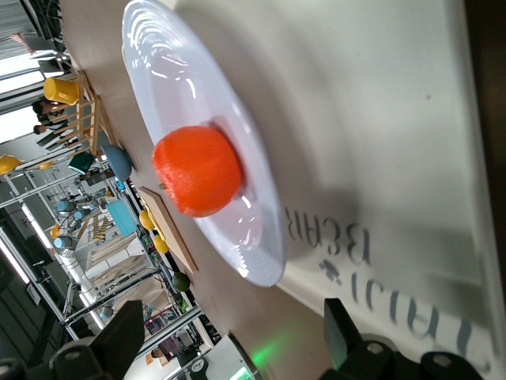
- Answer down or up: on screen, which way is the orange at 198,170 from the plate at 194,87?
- down
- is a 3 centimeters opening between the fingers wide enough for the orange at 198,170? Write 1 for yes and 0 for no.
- 0
